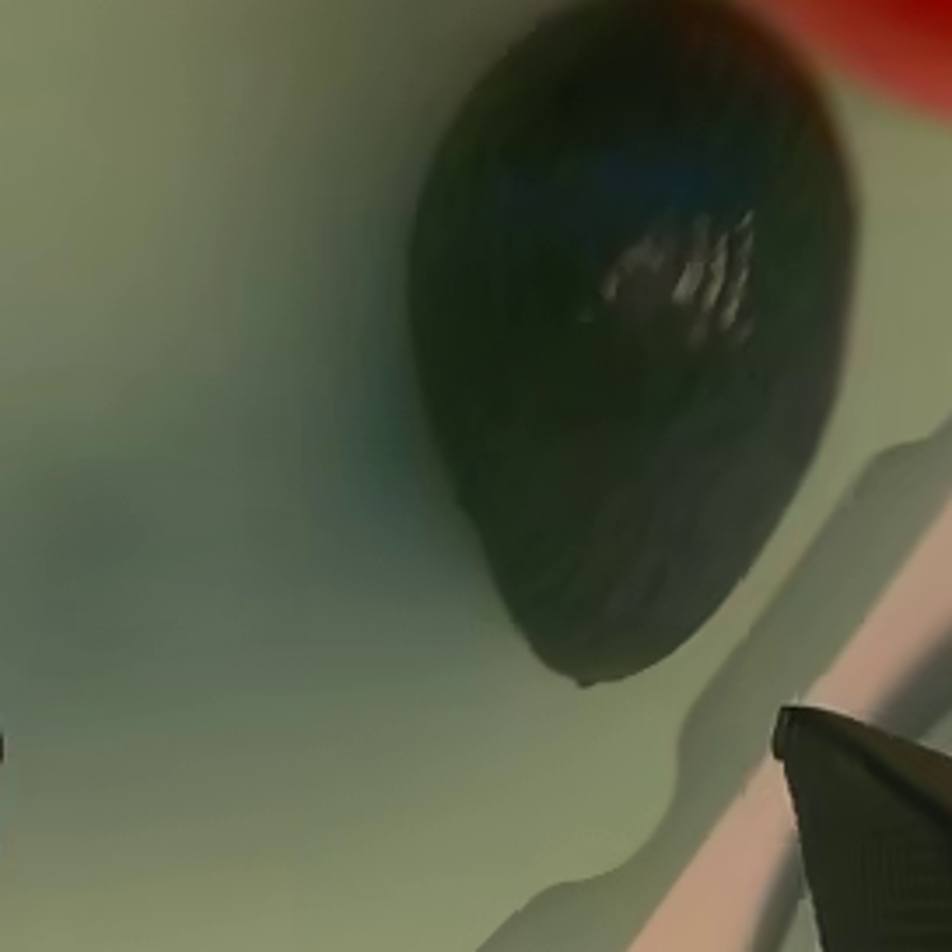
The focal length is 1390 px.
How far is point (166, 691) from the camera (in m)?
0.201
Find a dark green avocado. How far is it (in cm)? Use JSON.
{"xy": [631, 246], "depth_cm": 17.9}
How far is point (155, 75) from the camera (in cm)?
17.8
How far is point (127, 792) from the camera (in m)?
0.202
